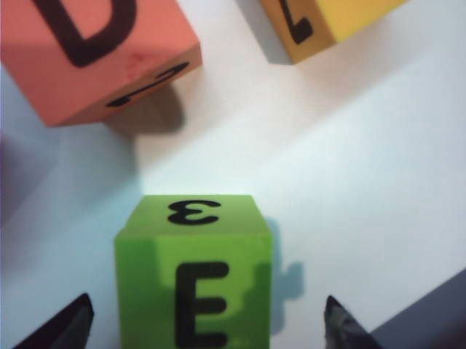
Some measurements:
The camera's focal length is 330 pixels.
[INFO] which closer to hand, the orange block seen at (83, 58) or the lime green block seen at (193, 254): lime green block
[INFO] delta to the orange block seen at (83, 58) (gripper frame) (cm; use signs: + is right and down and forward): -3, -6, 3
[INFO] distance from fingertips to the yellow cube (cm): 9
